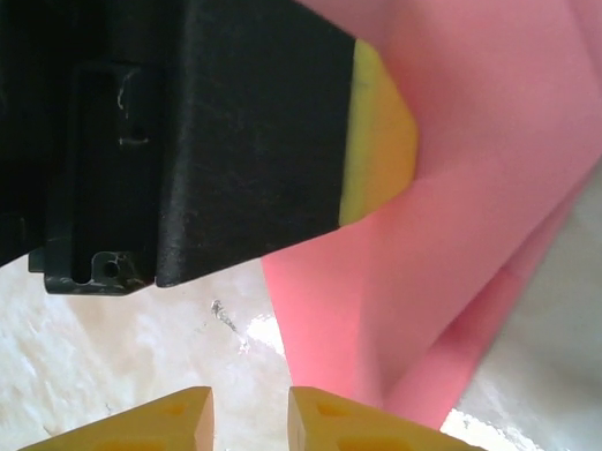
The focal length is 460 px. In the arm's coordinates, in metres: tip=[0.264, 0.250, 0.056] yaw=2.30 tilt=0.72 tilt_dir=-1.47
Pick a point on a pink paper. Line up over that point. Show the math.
Pink paper: pixel (481, 42)
Where the gripper would land: (346, 350)
Gap right in the image ≈ 0.034 m
Gap up in the image ≈ 0.081 m
Image right, in the arm's axes = (cos(yaw), sin(yaw)) = (cos(2.30), sin(2.30)) = (-0.666, 0.746)
Image up, in the arm's axes = (-sin(yaw), cos(yaw)) = (-0.746, -0.666)
Move = gap right × image right + gap up × image up = 0.034 × (-0.666, 0.746) + 0.081 × (-0.746, -0.666) = (-0.083, -0.029) m
Target = tip + move = (0.264, 0.250) + (-0.083, -0.029) = (0.181, 0.221) m
Distance to move = √((-0.083)² + (-0.029)²) = 0.088 m
Lined up already (within 0.02 m)? 0.088 ≥ 0.02, so no
